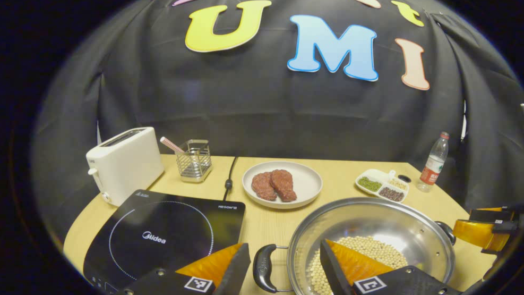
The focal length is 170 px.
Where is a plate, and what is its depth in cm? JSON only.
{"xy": [308, 183], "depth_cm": 48.3}
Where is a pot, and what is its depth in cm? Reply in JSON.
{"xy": [381, 219], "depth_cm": 28.2}
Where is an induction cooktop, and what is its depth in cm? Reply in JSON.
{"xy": [164, 229], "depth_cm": 21.3}
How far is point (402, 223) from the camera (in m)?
0.26
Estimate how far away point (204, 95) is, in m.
0.55
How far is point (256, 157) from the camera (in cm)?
67.6
